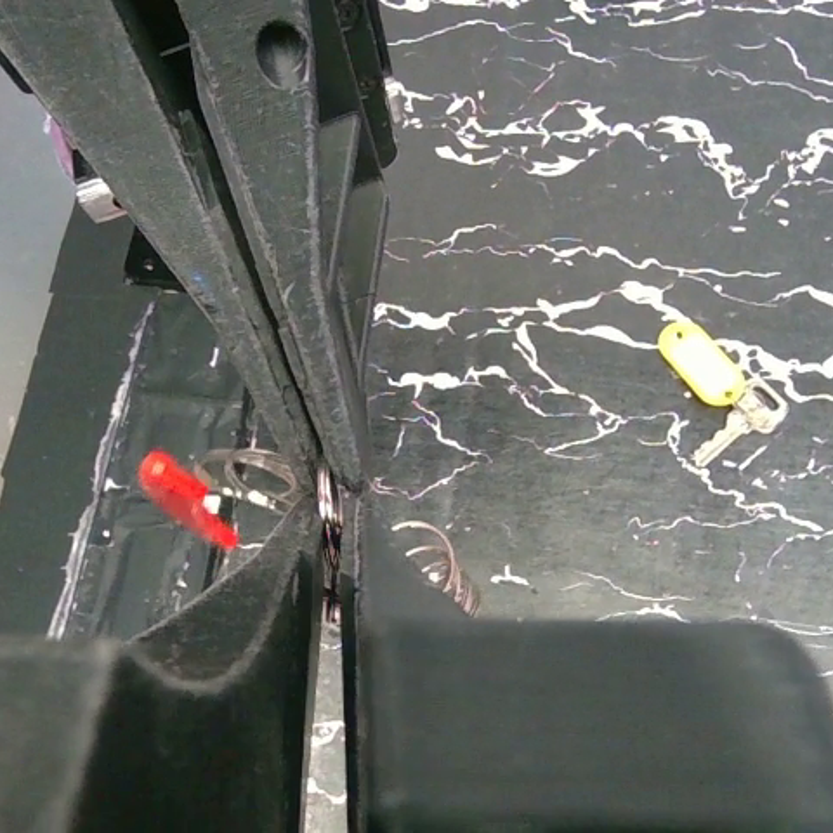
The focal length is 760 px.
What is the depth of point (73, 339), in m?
0.405
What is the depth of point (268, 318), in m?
0.136
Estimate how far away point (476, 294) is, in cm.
39.1
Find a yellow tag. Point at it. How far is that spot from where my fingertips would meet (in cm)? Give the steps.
Where the fingertips would meet: at (332, 513), depth ≈ 14.9 cm
Yellow tag: at (710, 373), depth ≈ 35.6 cm
Ahead = object depth - fingertip depth = 35.6 - 14.9 = 20.7 cm
Right of the fingertips ≈ 16.8 cm
Down from the fingertips ≈ -4.1 cm
Straight-line distance = sqrt(ahead^2 + right^2 + down^2) = sqrt(20.7^2 + 16.8^2 + (-4.1)^2) = 27.0 cm
